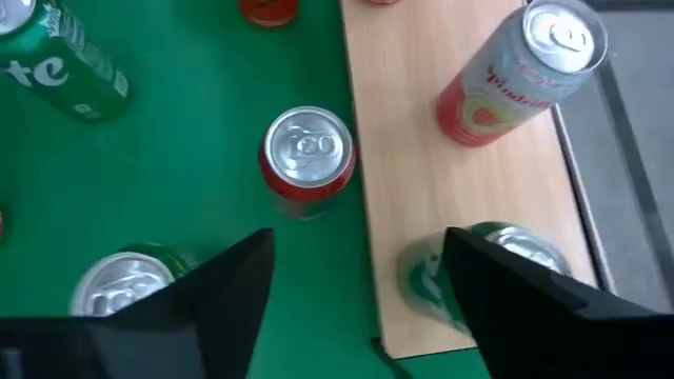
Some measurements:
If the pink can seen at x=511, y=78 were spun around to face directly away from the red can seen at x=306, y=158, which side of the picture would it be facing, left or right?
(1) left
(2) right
2

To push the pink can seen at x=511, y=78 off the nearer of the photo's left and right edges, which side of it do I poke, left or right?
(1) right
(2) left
2

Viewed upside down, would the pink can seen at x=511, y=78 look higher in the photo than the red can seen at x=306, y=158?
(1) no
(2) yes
1

